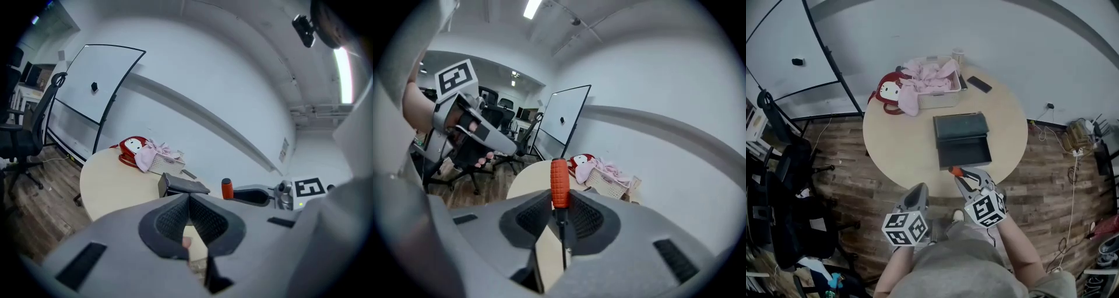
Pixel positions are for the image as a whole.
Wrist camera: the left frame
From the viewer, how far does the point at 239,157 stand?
130.0 centimetres

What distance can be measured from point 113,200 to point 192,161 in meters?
0.98

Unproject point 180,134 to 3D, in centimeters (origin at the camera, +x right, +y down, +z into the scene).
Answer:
(-8.1, -18.1, 106.2)

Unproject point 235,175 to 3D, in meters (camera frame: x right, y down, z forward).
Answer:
(0.811, 0.450, 1.343)

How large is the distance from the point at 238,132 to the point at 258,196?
3.659 feet

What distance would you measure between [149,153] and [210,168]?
3.102 feet

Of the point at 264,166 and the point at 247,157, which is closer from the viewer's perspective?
the point at 247,157

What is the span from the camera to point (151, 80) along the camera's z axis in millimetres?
771

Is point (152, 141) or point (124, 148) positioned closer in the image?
point (124, 148)

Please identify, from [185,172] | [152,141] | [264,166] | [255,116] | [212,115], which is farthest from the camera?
[264,166]

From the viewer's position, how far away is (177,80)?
82.0 centimetres

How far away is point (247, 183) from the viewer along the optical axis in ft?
4.76

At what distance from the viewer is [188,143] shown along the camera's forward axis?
110.0cm

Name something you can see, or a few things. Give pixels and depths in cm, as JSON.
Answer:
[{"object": "handle", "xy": [227, 189], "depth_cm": 15.2}]

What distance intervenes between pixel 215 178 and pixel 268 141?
1.18 meters

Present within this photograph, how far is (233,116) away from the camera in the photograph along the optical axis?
3.338 feet

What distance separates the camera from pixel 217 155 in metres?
1.21

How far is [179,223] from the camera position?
0.08 metres
